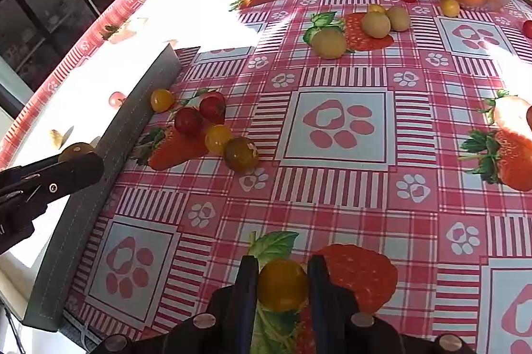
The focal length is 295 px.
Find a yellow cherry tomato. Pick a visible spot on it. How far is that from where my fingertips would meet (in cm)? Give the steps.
Where the fingertips would meet: pixel (282, 272), depth ≈ 12.9 cm
Yellow cherry tomato: pixel (282, 284), depth ≈ 10.3 cm
Forward = object depth − fingertip depth = 10.3 − 12.9 = -2.6 cm
Right of the fingertips ≈ 0.0 cm
Down from the fingertips ≈ -0.3 cm
Total distance = √(forward² + right² + down²) = √((-2.6)² + 0.0² + (-0.3)²) = 2.6 cm
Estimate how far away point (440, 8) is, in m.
0.219
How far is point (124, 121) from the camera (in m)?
0.219
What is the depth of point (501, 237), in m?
0.123
